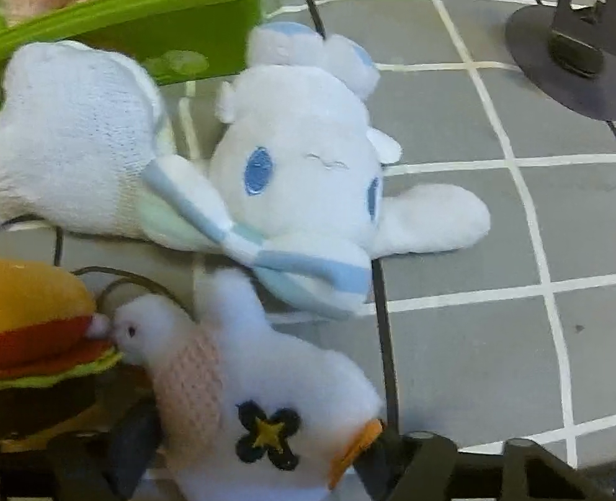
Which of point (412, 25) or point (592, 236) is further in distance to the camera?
point (412, 25)

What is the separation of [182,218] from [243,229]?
0.85 inches

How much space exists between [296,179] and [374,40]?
121 mm

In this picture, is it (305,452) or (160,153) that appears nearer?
(305,452)

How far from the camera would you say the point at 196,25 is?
183 mm

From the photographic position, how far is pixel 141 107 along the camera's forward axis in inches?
6.46

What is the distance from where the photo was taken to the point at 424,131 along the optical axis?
19.9 centimetres

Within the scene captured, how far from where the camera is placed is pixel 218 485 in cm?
10.8

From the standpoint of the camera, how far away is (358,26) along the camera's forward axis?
0.735ft

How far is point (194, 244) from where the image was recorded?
5.92 inches

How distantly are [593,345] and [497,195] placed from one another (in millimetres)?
74

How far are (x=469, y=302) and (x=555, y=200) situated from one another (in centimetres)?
6.5

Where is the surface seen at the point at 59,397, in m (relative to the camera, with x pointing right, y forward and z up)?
(-0.076, 0.122, -0.044)

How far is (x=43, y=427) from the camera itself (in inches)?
4.57

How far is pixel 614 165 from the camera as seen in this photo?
18.8cm

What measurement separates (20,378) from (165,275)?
0.080 meters

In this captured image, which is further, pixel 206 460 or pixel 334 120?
pixel 334 120

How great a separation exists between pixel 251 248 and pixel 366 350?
0.199 ft

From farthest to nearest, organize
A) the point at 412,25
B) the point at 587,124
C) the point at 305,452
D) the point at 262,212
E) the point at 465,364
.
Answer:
the point at 412,25, the point at 587,124, the point at 465,364, the point at 262,212, the point at 305,452

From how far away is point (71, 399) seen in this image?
4.93 inches

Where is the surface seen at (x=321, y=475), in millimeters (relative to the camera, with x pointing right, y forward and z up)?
(4, 107, -56)

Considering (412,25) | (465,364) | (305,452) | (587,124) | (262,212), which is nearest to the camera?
(305,452)

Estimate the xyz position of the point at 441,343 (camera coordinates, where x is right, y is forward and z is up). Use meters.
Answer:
(0.051, 0.167, -0.034)
